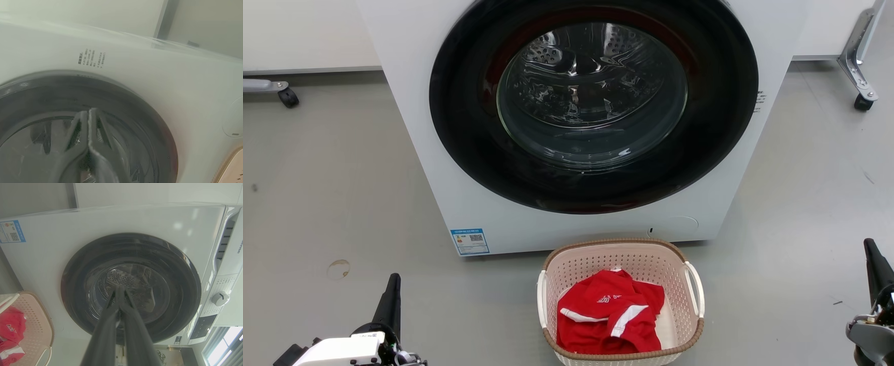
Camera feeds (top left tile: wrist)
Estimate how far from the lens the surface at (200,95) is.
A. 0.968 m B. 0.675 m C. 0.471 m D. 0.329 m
C.
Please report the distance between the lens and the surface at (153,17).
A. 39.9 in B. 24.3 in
A.
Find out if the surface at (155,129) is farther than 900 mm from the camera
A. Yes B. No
B.
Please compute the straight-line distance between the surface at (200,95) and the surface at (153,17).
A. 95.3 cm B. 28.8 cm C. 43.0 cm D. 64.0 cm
D.
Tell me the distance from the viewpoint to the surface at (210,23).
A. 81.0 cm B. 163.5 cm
A.
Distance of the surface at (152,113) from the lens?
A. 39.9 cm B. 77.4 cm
A.
